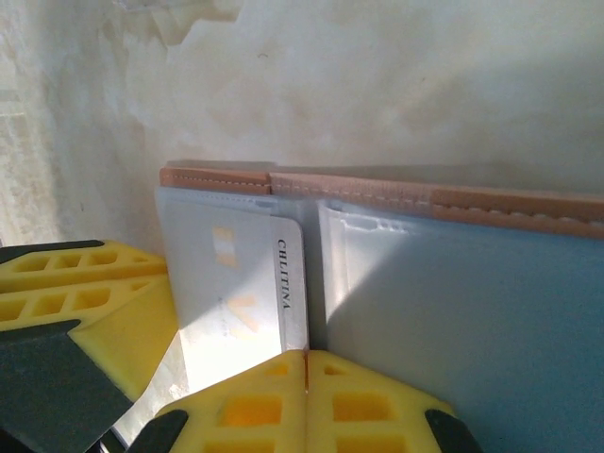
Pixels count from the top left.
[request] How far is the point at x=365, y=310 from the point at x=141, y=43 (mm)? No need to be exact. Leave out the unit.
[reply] 113
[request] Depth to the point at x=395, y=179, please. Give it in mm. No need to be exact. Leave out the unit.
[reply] 72
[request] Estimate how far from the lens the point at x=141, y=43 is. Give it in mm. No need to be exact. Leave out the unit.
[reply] 123
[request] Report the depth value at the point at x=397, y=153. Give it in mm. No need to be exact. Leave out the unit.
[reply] 70
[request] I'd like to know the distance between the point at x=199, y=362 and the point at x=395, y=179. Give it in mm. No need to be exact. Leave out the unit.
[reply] 101
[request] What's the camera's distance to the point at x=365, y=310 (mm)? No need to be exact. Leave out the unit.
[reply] 80
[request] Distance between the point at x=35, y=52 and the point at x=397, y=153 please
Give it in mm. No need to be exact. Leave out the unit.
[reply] 222
